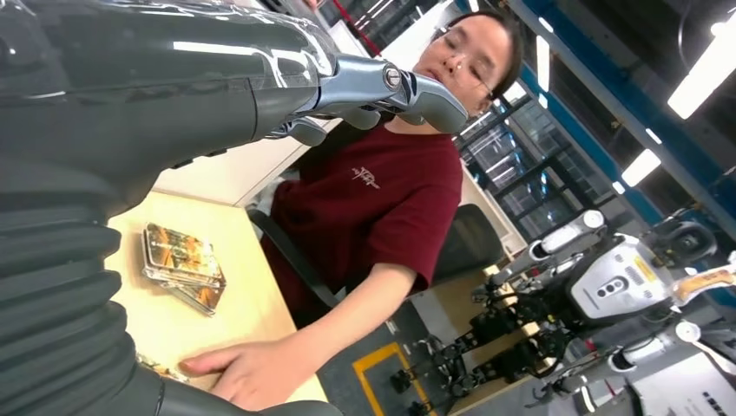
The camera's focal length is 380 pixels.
1. camera to the spot at <345, 282> distance pls
about 760 mm
2. Estimate depth: the spot at <431, 179>.
about 689 mm
3. What distance is there between the spot at <333, 185> and the spot at <345, 282>?
about 196 mm
4. From the camera's point of view, is the spot at <333, 185> more than 400 mm away? Write 1 for yes and 0 for no.
1
